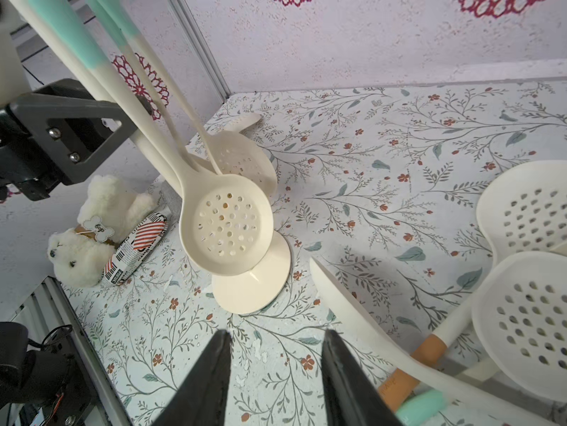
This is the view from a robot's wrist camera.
The nearer to the camera, of the point at 35,97 and the point at 95,260, is the point at 35,97.
The distance of the point at 260,114 from the point at 213,346 is about 0.662 m.
The camera is separated from the point at 260,114 by 0.668 m.
